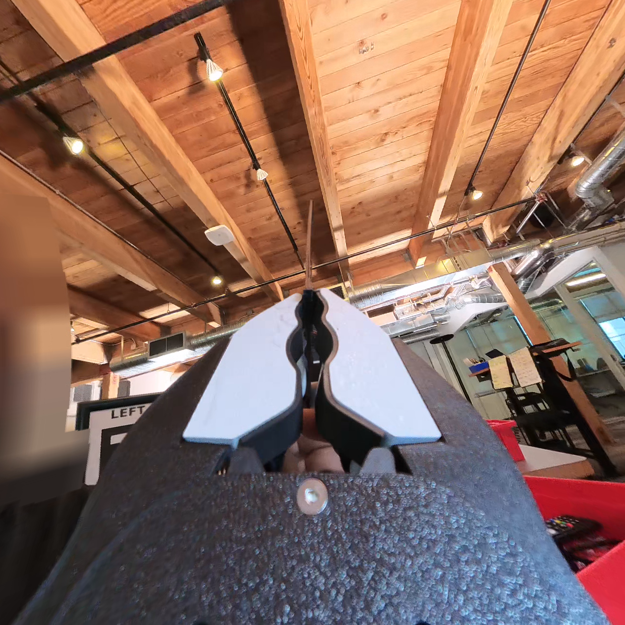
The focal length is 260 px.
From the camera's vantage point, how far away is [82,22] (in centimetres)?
148.3

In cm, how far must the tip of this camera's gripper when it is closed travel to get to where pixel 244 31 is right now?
252.1

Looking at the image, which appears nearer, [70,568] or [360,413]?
[70,568]

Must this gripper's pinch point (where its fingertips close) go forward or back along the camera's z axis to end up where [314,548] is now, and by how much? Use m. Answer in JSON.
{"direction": "back", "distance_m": 0.101}

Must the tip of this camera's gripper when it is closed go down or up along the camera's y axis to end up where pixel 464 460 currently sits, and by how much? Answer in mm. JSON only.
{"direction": "down", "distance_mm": 42}

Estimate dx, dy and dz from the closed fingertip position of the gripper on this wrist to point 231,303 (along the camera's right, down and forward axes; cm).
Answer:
(-149.0, -16.2, 466.9)

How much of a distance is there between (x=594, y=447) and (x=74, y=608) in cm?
388.6

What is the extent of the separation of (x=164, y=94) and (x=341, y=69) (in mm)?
1373

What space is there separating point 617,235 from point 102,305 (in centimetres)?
749.4

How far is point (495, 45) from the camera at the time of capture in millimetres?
1832

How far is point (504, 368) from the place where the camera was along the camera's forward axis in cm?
267.8

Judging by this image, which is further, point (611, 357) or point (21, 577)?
point (611, 357)

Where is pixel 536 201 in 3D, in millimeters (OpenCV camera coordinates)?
(2777, -1379, 3244)

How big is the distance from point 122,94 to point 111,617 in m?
2.507

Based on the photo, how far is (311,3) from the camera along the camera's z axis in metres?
1.719

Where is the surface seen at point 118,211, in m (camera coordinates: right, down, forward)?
(-2.042, -1.065, 2.754)

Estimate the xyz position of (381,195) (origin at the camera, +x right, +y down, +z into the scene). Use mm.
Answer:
(885, -1500, 3370)

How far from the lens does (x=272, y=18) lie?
173.5 centimetres

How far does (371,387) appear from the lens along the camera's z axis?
0.249ft

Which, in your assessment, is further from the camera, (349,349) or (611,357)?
(611,357)

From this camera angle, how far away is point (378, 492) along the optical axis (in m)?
0.050

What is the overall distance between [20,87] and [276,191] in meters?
1.953

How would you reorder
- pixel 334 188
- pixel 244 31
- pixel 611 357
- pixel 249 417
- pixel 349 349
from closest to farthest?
pixel 249 417
pixel 349 349
pixel 244 31
pixel 334 188
pixel 611 357

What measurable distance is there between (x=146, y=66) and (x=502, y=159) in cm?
381.9

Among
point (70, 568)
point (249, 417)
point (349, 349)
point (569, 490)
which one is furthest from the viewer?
point (569, 490)

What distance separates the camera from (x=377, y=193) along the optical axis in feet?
10.901

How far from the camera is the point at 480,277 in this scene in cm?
434.5
